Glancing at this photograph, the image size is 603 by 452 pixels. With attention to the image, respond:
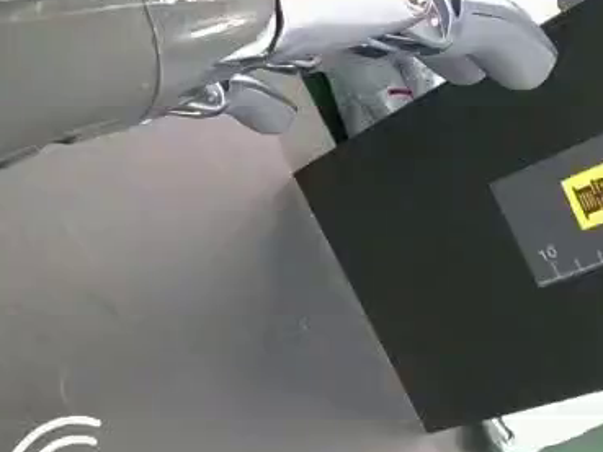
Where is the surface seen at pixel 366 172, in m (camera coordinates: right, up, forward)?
(0.030, 0.024, 0.315)

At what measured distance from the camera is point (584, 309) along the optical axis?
0.27 meters

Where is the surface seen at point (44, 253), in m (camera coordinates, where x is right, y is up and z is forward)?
(-0.083, -0.010, 0.239)

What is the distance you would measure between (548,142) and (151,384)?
170mm

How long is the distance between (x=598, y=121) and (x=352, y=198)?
11.7 cm

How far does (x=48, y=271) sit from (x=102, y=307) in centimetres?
2.1

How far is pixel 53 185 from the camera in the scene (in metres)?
0.25

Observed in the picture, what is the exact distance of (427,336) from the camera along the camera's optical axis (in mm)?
316

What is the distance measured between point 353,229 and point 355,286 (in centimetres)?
2.9

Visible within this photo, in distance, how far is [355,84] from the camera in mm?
413

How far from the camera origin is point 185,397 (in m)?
0.25

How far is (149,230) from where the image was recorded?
27.3cm

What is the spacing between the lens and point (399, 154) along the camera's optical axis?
303mm

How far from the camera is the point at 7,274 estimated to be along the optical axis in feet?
0.74

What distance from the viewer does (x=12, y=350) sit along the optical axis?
21.9cm

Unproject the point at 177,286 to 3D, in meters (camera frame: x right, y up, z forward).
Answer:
(-0.046, -0.023, 0.272)

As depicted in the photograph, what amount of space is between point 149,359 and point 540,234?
15.6cm

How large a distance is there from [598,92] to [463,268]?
0.303ft
